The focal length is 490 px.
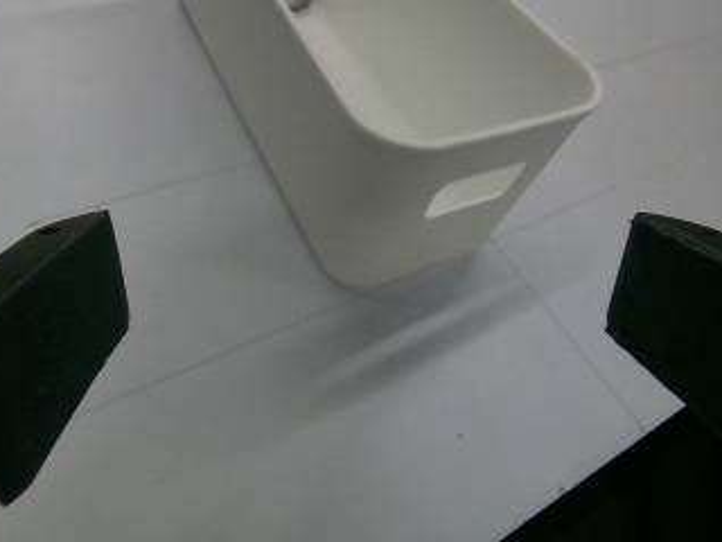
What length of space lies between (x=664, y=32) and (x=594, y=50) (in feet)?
0.28

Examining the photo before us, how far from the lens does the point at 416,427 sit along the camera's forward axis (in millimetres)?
193

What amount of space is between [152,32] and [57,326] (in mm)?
289

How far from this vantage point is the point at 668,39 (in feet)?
1.32

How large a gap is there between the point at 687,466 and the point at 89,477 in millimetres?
229

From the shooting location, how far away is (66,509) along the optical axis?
155 millimetres

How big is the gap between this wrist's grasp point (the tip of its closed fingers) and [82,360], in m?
0.06

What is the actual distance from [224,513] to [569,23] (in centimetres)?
41.4

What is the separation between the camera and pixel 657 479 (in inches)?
7.83

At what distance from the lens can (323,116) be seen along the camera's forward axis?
0.528 feet

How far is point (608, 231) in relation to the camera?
0.892ft

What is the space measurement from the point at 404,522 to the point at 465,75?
0.19m

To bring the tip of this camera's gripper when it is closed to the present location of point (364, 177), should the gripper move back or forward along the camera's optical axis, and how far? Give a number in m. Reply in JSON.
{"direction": "forward", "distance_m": 0.047}

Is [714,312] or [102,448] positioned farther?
[102,448]

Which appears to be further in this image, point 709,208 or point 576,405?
point 709,208

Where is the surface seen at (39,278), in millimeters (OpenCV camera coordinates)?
(-44, 1, 64)

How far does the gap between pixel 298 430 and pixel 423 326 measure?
71mm

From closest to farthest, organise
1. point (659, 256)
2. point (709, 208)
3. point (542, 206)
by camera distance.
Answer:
point (659, 256)
point (542, 206)
point (709, 208)

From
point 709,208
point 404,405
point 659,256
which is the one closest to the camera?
point 659,256

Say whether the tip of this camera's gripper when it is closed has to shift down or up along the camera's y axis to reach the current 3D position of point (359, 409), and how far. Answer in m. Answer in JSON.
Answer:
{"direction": "down", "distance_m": 0.059}

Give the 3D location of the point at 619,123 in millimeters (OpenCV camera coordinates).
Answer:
(169, -97, 329)

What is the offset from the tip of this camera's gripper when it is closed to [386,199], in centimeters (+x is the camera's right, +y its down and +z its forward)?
(0.9, -1.9, 5.2)

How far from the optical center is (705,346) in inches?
2.96

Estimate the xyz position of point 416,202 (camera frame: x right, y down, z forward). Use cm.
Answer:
(1.8, -2.3, 16.5)

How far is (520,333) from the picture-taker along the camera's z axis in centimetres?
22.6

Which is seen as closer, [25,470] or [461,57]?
[25,470]

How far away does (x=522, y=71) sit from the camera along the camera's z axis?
20.2 centimetres
